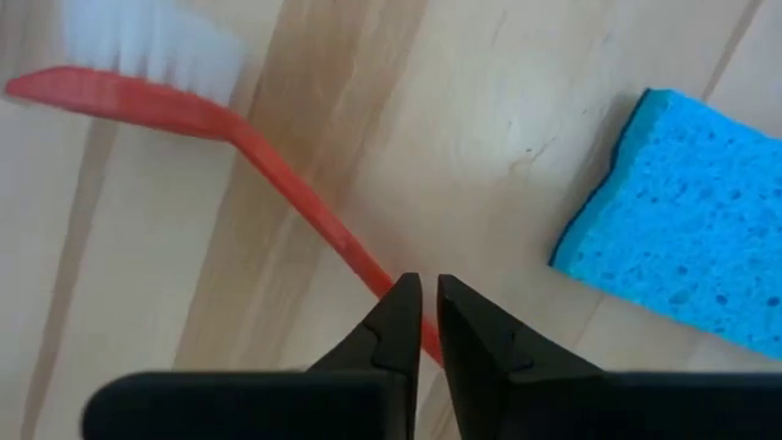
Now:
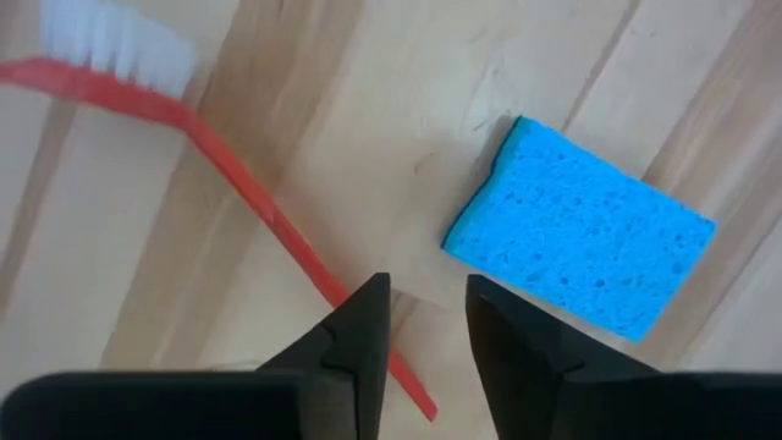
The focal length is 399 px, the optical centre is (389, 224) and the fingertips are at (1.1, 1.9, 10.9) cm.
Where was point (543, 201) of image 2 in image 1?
[686, 196]
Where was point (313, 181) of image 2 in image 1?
[385, 194]
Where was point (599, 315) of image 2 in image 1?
[773, 345]
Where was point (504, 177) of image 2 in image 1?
[634, 169]
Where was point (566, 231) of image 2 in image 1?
[720, 234]
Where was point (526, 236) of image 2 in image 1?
[665, 244]
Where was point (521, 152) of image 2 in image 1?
[656, 134]
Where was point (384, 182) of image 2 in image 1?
[472, 190]
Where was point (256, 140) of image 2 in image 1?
[316, 149]
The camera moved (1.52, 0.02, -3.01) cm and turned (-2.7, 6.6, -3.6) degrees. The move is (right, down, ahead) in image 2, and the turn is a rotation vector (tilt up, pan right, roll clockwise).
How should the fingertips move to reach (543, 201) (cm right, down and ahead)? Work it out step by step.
Same point in image 1: (686, 196)
Lens distortion: small
Without the rotation = (686, 196) rotated by (2.7, -6.6, 3.6) degrees = (622, 196)
Shift in x = 622 − 543 = 79 px
Pixels from centre = 622 − 389 = 233 px
Depth = (focal length × move right − pixels from centre × move ahead) ÷ shift = (399 × 1.52 − 233 × (-3.01)) ÷ 79 = (606.48 − (-701.33)) ÷ 79 = 1307.81 ÷ 79 = 16.6 cm
Right of the camera = (x − centre x) × depth ÷ focal length = (543 − 389) × 16.6 ÷ 399 = 6.4 cm
Down from the camera = (y − centre y) × depth ÷ focal length = (201 − 224) × 16.6 ÷ 399 = -1.0 cm
From the fingertips = (right, down, depth) − fingertips = (6.4, -1.0, 16.6) − (1.1, 1.9, 10.9) = (5.3, -2.9, 5.7) cm
Between the fingers? no
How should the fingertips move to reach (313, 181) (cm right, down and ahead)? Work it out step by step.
Same point in image 1: (385, 194)
Lens distortion: small
Without the rotation = (385, 194) rotated by (2.7, -6.6, 3.6) degrees = (341, 173)
Shift in x = 341 − 313 = 28 px
Pixels from centre = 341 − 389 = -48 px
Depth = (focal length × move right − pixels from centre × move ahead) ÷ shift = (399 × 1.52 − (-48) × (-3.01)) ÷ 28 = (606.48 − 144.48) ÷ 28 = 462 ÷ 28 = 16.5 cm
Right of the camera = (x − centre x) × depth ÷ focal length = (313 − 389) × 16.5 ÷ 399 = -3.1 cm
Down from the camera = (y − centre y) × depth ÷ focal length = (181 − 224) × 16.5 ÷ 399 = -1.8 cm
From the fingertips = (right, down, depth) − fingertips = (-3.1, -1.8, 16.5) − (1.1, 1.9, 10.9) = (-4.2, -3.7, 5.6) cm
Between the fingers? no
